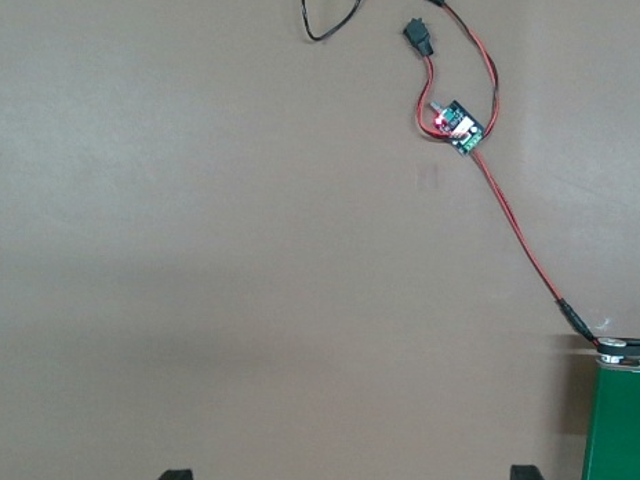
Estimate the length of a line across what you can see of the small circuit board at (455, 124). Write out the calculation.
Actual span ≈ 6.0 cm
Edges: (436, 105), (476, 145)
Apparent span = √((476 − 436)² + (145 − 105)²) = 57 px
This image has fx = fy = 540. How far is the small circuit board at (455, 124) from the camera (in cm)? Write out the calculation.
Depth = focal length × actual span ÷ apparent span = 540 × 6.0 ÷ 57 = 56.8 cm
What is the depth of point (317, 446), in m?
0.616
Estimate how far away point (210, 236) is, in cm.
58.3
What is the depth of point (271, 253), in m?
0.586
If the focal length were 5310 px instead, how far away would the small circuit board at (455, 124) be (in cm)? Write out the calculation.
Depth = focal length × actual span ÷ apparent span = 5310 × 6.0 ÷ 57 = 558.9 cm
